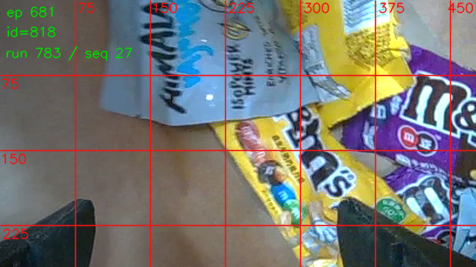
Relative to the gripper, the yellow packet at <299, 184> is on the right.
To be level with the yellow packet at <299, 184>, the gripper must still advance 6.2 cm.
